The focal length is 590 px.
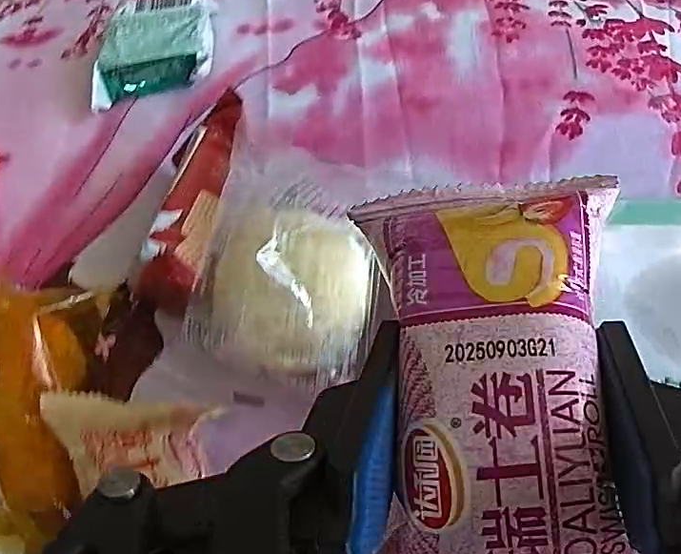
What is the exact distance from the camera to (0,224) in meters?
0.255

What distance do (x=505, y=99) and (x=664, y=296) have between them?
0.121 metres

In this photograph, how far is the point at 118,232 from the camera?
0.251 m

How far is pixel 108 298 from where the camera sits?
236mm

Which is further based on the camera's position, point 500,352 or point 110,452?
point 110,452

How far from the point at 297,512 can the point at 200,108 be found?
9.46 inches

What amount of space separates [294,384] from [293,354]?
0.028 m

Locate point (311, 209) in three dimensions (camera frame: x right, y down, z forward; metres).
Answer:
(-0.009, -0.021, 0.186)

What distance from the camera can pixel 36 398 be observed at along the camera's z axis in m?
0.181

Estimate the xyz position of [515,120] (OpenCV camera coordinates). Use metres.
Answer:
(0.081, -0.073, 0.258)

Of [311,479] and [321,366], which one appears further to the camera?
[321,366]

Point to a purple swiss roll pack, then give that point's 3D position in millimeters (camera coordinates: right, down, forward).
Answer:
[495, 392], at (26, 20, 97)

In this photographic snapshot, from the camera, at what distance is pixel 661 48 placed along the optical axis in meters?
0.273

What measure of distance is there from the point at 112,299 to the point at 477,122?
182mm

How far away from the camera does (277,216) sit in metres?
0.184

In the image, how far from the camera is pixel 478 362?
0.100 m

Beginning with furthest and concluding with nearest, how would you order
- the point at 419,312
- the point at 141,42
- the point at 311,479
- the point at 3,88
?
the point at 3,88, the point at 141,42, the point at 419,312, the point at 311,479

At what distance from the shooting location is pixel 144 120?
28.0 cm
